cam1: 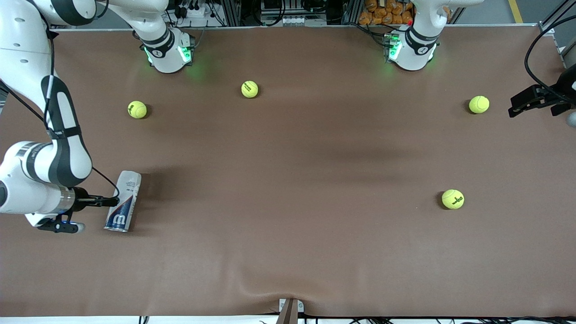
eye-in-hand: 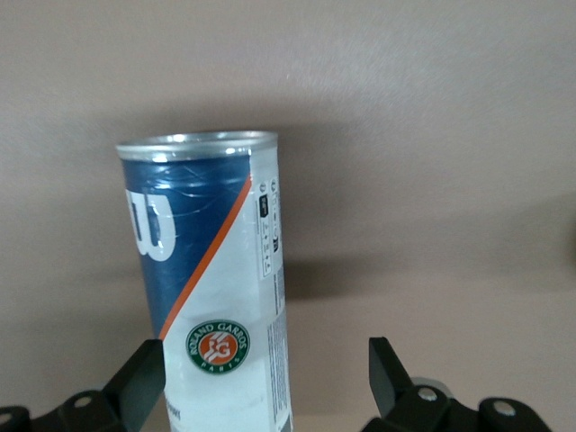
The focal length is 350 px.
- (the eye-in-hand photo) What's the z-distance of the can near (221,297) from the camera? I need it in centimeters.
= 16.0
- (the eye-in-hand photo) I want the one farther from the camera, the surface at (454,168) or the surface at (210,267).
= surface at (454,168)
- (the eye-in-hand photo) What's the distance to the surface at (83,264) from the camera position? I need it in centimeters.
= 23.4
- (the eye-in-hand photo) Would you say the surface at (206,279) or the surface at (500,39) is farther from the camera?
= surface at (500,39)
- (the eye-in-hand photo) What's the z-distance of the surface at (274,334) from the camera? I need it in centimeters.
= 18.2
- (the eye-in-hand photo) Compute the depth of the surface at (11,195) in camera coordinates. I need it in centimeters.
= 22.0
